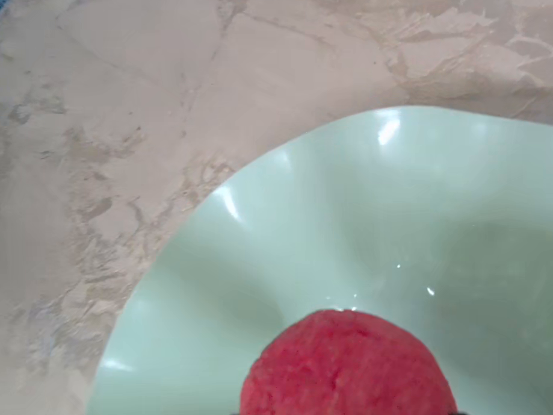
Prompt: I need the actual distance from the spot at pixel (127, 140) to the spot at pixel (534, 32), not the on-screen one. [metres]
Response: 0.263 m

Prompt: From the camera's point of view, which is nearer: the spot at pixel (127, 140) or the spot at pixel (318, 141)?
Response: the spot at pixel (318, 141)

Prompt: Tell me which of the spot at pixel (94, 103) and the spot at pixel (534, 32) sits nearer to the lens.
Response: the spot at pixel (534, 32)

Prompt: the depth at the spot at pixel (81, 46) in metres?
Response: 0.361 m

